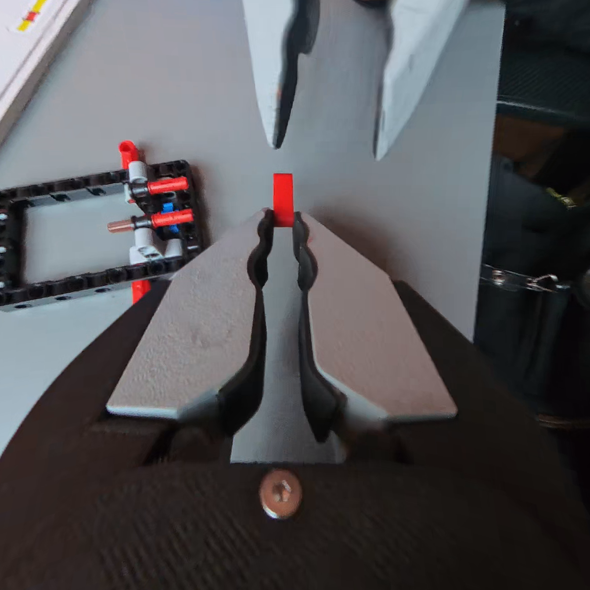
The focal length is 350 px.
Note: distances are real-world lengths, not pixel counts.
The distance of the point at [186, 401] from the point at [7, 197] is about 155 mm.
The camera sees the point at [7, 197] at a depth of 153 mm.
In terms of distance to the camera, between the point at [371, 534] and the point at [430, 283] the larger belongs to the point at [430, 283].
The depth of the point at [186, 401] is 68 mm.
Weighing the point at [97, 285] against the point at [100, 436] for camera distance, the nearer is the point at [100, 436].
